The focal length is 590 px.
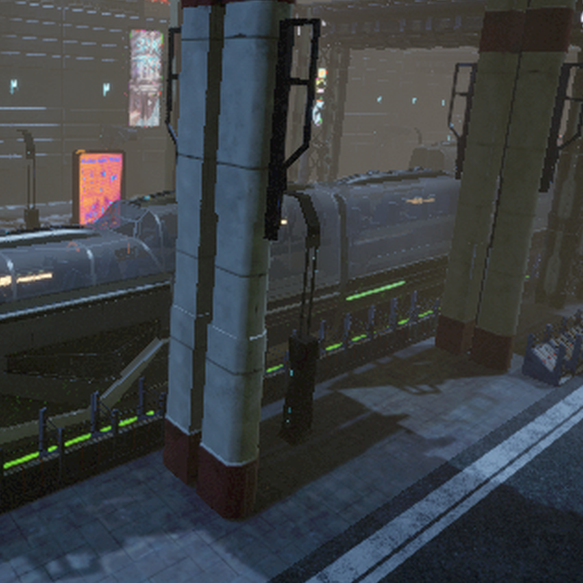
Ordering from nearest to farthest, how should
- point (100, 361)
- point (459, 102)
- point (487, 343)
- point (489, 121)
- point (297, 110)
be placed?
1. point (100, 361)
2. point (489, 121)
3. point (487, 343)
4. point (297, 110)
5. point (459, 102)

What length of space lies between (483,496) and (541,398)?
543cm

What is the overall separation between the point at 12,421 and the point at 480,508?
31.8ft

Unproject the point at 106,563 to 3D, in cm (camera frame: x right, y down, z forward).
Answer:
(-316, 448, 1013)

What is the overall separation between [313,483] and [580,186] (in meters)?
16.7

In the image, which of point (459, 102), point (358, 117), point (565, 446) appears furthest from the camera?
point (459, 102)

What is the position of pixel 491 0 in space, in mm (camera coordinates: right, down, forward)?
(5437, -8133, 16565)

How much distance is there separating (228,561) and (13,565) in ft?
11.7

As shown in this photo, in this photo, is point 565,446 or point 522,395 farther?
point 522,395

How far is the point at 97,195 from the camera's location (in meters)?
38.1

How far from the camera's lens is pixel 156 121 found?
39533mm

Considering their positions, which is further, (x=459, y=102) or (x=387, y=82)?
(x=459, y=102)

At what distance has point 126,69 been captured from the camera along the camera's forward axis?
36640mm

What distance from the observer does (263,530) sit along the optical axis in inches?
450

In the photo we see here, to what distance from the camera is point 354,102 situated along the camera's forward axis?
54959mm

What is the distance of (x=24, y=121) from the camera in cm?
3277

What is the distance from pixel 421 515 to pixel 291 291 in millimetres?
6714

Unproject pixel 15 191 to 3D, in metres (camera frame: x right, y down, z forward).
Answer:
(-17.02, -6.18, 33.91)

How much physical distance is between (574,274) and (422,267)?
7.19 m

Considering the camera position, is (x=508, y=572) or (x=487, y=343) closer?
(x=508, y=572)

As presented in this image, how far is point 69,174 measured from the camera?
3619 cm

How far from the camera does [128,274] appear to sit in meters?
13.9

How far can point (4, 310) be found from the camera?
36.3 feet
